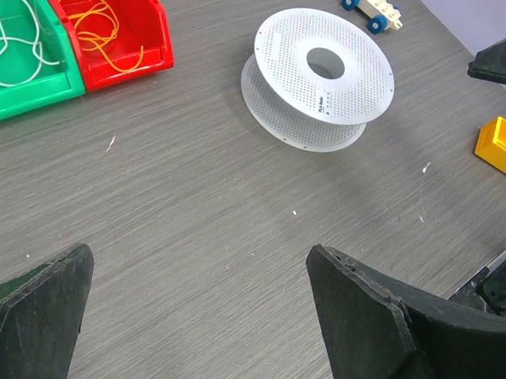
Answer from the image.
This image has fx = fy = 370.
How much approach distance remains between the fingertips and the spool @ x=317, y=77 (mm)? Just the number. 348
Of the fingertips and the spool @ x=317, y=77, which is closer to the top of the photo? the spool @ x=317, y=77
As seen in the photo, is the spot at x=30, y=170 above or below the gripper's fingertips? above
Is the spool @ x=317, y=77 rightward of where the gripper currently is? yes
